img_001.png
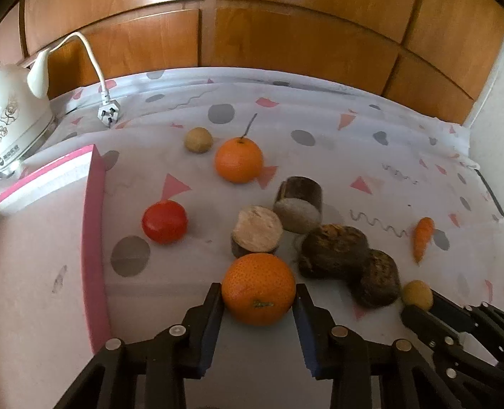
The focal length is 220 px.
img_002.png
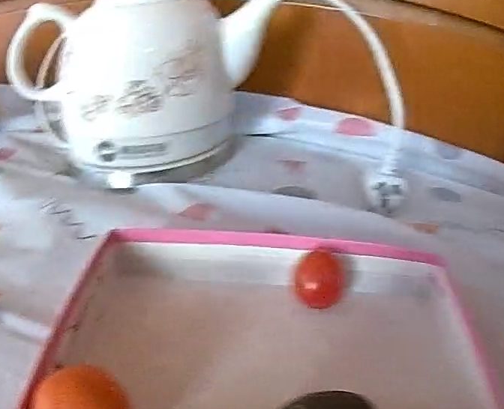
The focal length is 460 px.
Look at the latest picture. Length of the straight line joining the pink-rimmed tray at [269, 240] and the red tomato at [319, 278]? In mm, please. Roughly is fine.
Approximately 37 mm.
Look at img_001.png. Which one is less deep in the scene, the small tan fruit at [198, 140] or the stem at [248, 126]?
The small tan fruit.
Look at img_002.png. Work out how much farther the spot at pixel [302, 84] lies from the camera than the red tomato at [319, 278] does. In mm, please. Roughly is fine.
About 247 mm.
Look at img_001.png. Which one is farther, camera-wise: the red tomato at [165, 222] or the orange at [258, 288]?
The red tomato is the more distant one.
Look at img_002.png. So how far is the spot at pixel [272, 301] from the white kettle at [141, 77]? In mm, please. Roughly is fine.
About 196 mm apart.
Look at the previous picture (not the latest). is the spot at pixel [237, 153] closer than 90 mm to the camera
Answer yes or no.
no
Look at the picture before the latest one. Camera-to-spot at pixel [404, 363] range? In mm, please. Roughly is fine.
I'd estimate 45 mm.
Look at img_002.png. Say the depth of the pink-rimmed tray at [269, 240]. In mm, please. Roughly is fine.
About 248 mm.
